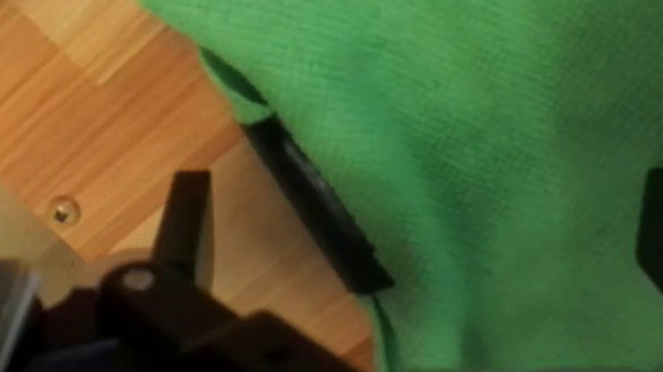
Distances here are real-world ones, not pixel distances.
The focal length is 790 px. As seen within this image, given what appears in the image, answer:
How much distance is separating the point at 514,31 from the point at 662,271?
0.055m

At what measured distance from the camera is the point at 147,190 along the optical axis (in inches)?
7.85

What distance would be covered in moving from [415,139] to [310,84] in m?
0.028

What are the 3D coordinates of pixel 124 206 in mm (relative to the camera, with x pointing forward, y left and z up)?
(201, 53, -5)

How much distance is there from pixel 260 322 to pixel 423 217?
3.45 inches

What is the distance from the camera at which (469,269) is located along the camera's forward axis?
0.188 meters

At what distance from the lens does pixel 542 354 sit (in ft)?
0.628

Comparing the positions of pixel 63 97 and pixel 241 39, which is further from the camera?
pixel 63 97

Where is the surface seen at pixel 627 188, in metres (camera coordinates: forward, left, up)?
(0.167, -0.061, 0.000)

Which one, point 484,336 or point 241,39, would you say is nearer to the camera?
point 241,39

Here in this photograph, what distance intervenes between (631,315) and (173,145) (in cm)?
11.2

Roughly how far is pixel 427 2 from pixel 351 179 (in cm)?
4.1

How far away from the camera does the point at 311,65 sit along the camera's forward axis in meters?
0.164

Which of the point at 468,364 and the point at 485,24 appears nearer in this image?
the point at 485,24

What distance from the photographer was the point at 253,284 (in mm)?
208

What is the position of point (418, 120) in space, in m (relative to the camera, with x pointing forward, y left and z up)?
(0.174, -0.019, 0.015)

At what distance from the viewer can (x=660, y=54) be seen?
5.91 inches

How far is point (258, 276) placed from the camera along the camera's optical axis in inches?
8.16

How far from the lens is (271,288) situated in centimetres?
20.8

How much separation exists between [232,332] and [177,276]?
0.024 metres

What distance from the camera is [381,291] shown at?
7.46 inches
